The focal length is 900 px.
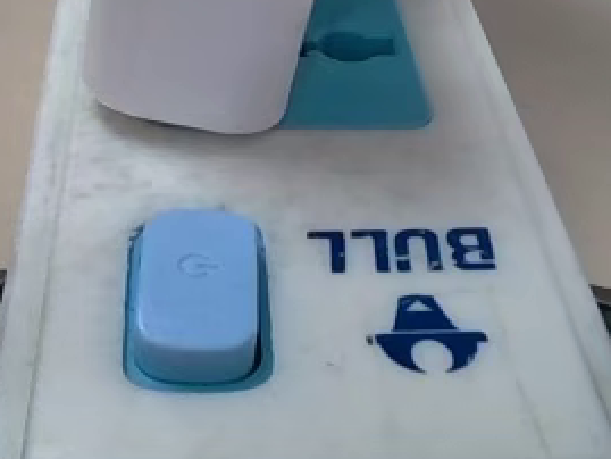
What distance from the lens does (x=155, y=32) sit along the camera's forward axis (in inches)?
3.40

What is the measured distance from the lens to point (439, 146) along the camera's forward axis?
0.313 feet

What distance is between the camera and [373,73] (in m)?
0.103

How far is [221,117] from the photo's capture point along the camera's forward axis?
0.302 ft

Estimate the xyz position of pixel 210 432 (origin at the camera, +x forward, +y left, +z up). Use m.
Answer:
(0.069, 0.007, -0.016)

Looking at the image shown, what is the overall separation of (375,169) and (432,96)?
0.014 m

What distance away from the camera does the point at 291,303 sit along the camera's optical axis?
7.9cm

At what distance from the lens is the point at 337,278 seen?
0.267ft

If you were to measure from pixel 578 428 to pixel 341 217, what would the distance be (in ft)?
0.093

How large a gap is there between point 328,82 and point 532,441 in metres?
0.046

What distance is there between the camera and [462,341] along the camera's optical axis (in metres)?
0.078

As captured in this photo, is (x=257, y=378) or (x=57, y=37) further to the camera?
(x=57, y=37)

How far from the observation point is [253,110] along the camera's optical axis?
9.2cm

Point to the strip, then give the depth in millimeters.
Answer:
(294, 403), 72 millimeters

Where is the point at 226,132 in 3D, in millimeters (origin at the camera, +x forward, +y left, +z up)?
(94, 8, 10)

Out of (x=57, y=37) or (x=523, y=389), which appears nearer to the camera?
(x=523, y=389)

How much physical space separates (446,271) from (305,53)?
1.39 inches
